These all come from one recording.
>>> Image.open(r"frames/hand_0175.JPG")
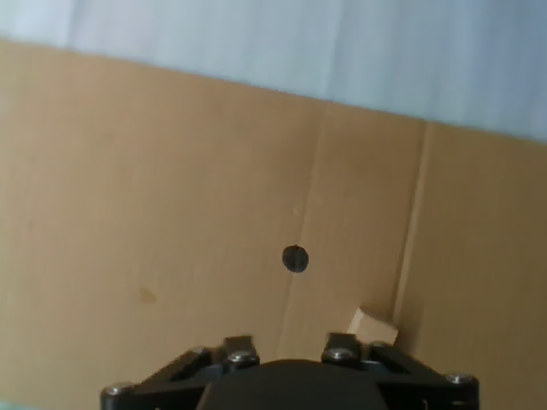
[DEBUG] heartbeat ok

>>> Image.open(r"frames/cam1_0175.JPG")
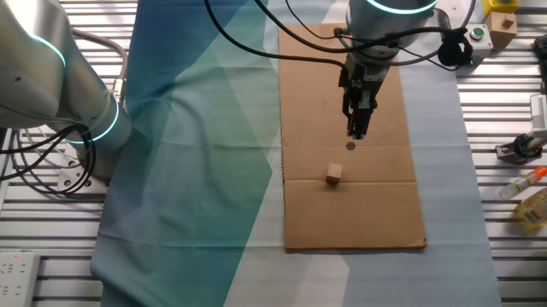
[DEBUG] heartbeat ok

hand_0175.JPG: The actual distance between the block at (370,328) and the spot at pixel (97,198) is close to 0.241 metres.
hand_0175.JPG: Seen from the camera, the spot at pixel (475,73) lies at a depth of 0.430 metres.
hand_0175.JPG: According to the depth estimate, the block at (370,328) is 0.404 metres from the camera.
